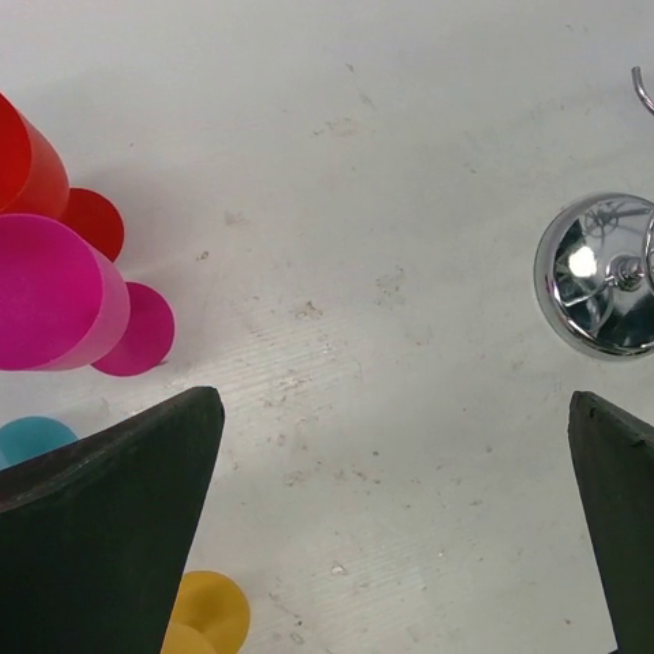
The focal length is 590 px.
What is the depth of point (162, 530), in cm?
11.5
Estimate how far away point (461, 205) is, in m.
0.510
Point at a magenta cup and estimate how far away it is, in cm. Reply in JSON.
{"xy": [25, 289], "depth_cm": 30.7}
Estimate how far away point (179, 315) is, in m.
0.468
